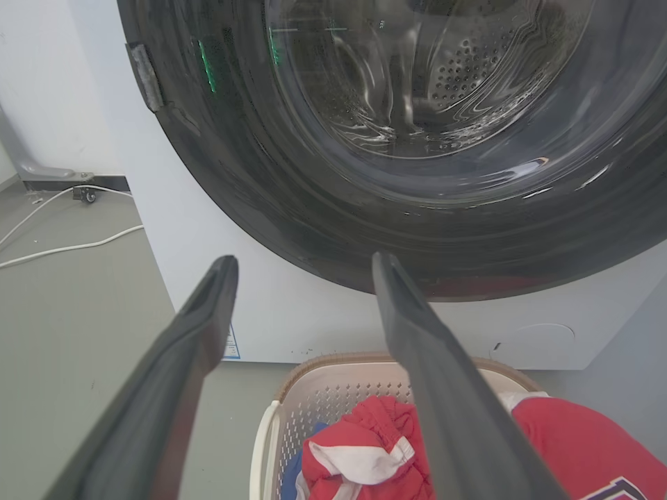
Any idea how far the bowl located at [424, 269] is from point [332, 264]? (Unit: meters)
I don't see a bowl.
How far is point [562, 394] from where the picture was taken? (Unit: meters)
0.531 m
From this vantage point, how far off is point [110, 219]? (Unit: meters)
0.885 m
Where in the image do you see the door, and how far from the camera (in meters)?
[226, 139], 0.271 m
